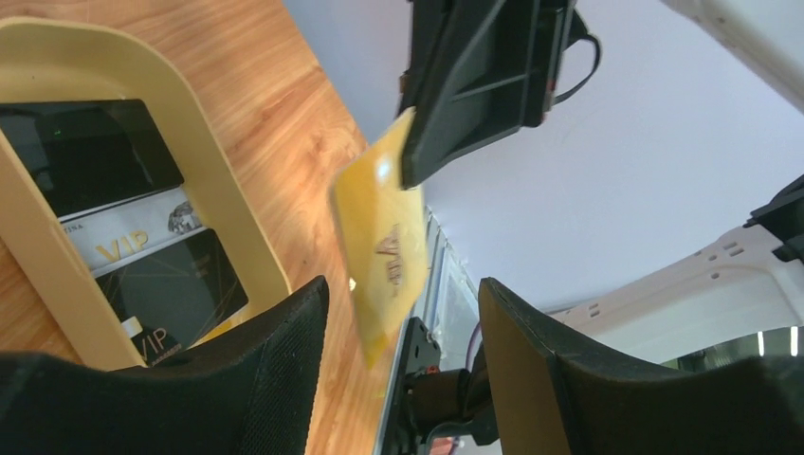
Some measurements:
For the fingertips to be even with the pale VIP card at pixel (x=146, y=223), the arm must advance 6.2 centimeters.
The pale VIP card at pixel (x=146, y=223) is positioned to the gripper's left.
